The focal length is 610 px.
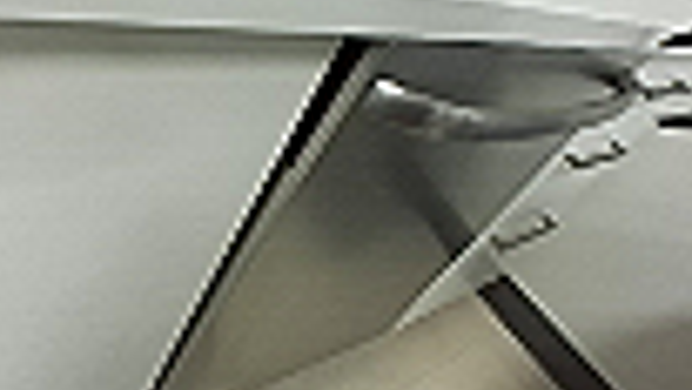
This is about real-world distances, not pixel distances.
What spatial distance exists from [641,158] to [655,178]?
0.050 meters

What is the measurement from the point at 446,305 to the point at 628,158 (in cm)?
56.7

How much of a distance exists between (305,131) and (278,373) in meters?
0.625

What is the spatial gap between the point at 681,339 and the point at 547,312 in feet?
0.959

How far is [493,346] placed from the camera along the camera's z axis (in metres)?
1.575

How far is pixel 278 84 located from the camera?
436 mm

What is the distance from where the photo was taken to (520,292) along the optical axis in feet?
5.201

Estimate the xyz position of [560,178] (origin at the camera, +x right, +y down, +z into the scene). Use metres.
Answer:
(0.408, -0.033, 1.180)

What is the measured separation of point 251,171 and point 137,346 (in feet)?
0.871

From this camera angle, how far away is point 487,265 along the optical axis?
1.400 meters

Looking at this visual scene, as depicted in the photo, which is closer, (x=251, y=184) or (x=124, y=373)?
(x=251, y=184)

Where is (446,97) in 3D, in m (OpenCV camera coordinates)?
(0.090, -0.088, 0.547)

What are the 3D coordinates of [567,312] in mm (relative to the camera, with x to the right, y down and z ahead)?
(534, 283, 1515)

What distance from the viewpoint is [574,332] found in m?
1.515

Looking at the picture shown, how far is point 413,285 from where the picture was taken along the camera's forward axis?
1121 millimetres

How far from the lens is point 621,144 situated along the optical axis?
49.86 inches

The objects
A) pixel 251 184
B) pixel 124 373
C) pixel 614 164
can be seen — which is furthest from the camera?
pixel 614 164

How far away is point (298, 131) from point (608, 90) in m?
0.533

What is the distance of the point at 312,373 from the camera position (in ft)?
4.102

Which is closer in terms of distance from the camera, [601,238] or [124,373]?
[124,373]

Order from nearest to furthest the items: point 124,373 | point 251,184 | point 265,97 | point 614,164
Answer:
point 265,97, point 251,184, point 124,373, point 614,164

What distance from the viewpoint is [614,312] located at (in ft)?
4.741

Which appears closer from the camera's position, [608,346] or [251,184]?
[251,184]
